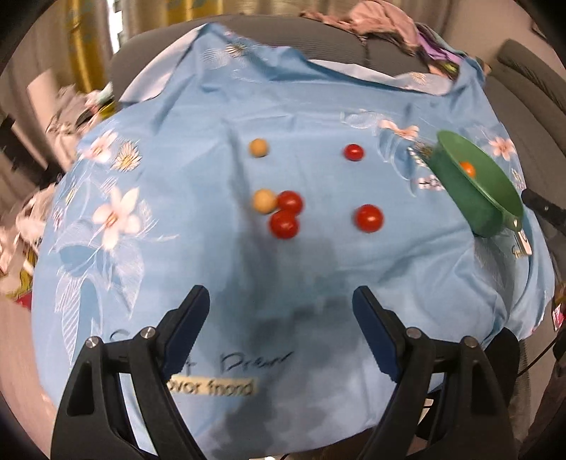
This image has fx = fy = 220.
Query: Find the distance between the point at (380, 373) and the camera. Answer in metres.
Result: Roughly 0.14 m from the viewpoint.
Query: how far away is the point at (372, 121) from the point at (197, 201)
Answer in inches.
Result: About 13 in, straight-line.
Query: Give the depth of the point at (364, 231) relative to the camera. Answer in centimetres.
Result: Close to 23 cm.
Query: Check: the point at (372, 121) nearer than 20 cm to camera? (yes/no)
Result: no
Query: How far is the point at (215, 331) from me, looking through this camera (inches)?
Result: Depth: 6 in.
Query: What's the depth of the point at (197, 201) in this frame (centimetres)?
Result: 23 cm, roughly.
